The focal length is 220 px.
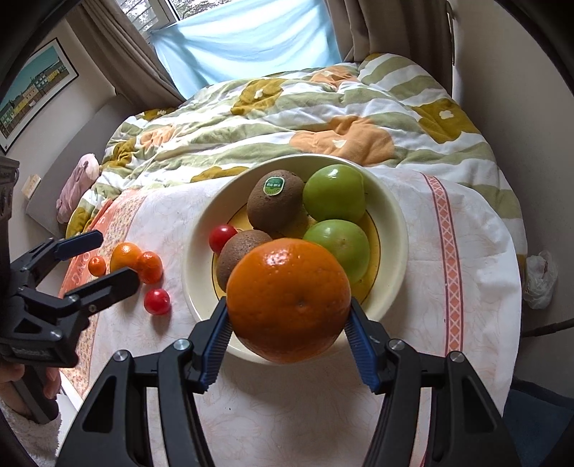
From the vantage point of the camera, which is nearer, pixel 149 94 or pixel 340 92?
pixel 340 92

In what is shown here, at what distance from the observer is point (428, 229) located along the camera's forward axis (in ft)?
0.573

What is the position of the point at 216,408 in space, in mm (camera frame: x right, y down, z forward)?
(-63, 145, 149)

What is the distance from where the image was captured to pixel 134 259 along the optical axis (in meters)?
0.227

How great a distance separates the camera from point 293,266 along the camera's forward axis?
0.085 m

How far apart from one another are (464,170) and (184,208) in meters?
0.535

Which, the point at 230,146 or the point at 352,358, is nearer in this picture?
the point at 352,358

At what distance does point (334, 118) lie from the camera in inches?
21.95

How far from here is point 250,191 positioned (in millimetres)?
236

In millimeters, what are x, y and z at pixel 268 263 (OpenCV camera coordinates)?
(-8, 7, 88)

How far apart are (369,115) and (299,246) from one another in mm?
608

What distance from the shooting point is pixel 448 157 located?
0.388 m

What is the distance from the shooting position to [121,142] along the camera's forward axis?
0.918 meters

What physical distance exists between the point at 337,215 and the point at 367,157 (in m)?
0.393

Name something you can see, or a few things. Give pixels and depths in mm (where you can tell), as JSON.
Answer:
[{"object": "cream bowl", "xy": [395, 223], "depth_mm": 157}, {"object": "white plastic bag", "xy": [542, 280]}, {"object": "red tomato", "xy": [222, 238]}]

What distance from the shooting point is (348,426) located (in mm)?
120

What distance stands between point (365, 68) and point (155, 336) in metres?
1.118

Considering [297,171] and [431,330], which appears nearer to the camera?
[431,330]
